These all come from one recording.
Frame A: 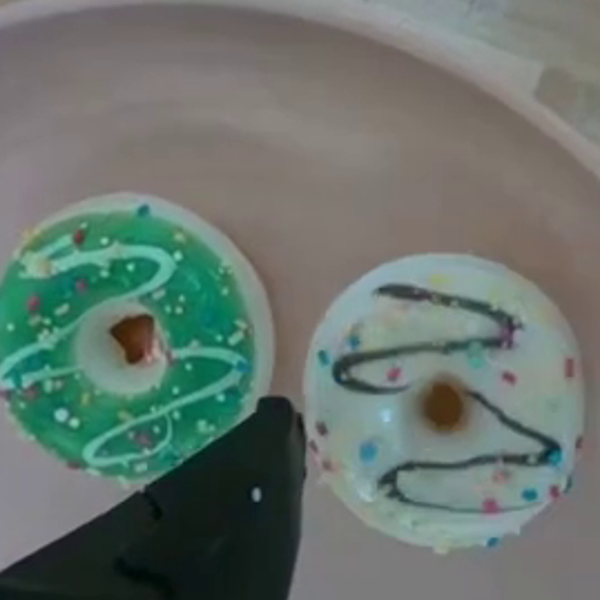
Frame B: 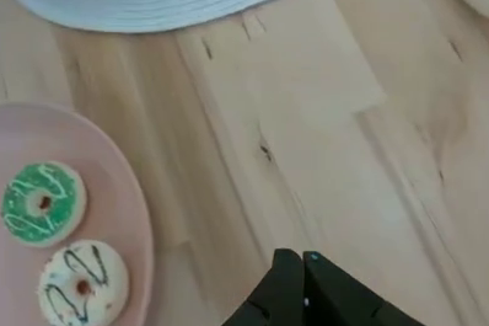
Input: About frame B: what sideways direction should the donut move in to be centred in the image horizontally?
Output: Right.
